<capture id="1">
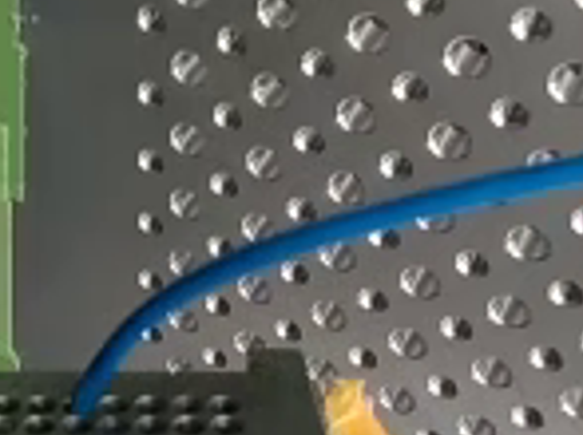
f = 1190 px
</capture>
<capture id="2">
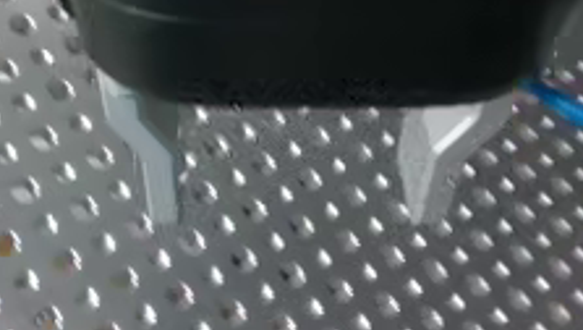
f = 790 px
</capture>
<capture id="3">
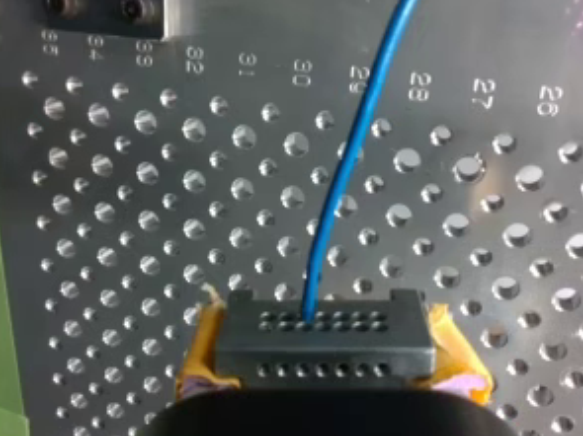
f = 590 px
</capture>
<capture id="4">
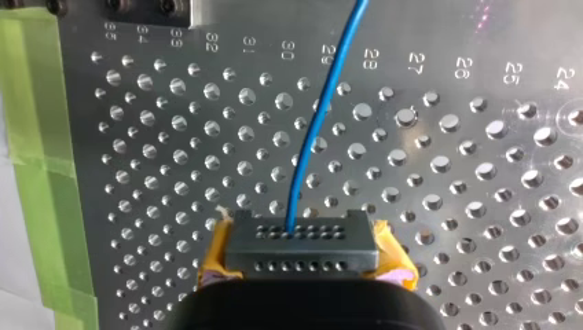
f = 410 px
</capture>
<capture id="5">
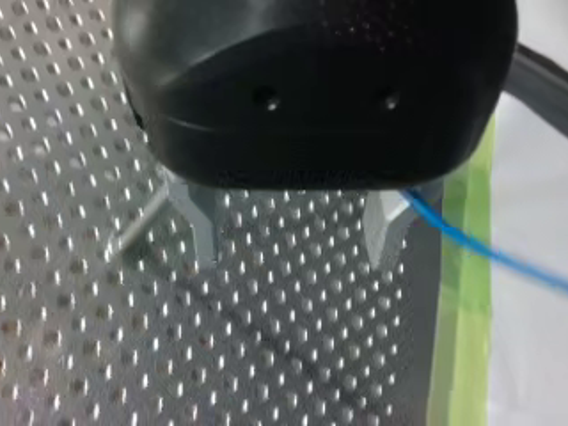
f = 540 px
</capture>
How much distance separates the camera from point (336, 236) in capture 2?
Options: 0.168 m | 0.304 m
0.304 m

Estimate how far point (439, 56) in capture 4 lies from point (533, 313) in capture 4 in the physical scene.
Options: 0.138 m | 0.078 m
0.138 m

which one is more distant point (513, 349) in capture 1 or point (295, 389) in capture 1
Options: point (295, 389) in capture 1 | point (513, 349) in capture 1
point (513, 349) in capture 1

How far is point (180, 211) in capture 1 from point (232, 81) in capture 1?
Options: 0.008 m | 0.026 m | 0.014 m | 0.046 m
0.046 m

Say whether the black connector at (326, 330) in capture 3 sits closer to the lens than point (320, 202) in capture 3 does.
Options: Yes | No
Yes

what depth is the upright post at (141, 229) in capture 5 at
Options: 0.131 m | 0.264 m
0.264 m

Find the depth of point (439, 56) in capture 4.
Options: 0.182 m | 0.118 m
0.182 m

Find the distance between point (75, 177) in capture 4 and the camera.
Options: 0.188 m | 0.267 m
0.267 m

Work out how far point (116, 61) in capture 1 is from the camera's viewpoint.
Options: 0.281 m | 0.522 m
0.281 m

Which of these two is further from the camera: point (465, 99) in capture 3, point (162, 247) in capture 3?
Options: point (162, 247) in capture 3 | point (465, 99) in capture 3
point (162, 247) in capture 3

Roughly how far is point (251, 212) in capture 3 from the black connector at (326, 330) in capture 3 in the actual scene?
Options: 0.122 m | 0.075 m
0.122 m

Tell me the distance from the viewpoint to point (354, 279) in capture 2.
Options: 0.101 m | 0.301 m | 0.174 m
0.301 m

